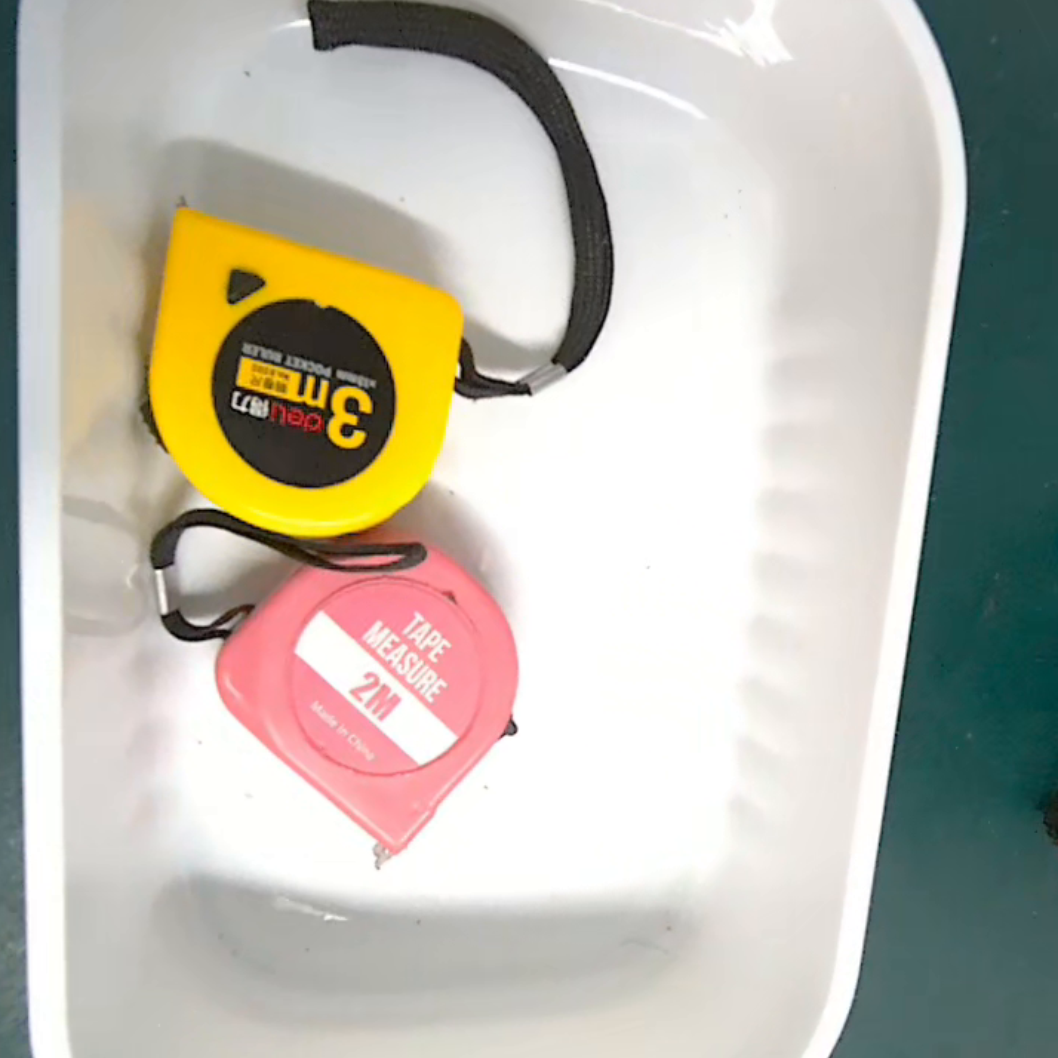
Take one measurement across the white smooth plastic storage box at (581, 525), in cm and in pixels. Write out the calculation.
Actual span ≈ 16.2 cm
Edge pixels: (21, 525), (920, 525)
Span in pixels = 920 - 21 = 899 px
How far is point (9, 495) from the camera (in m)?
0.21
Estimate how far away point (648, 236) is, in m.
0.24
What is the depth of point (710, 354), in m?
0.25
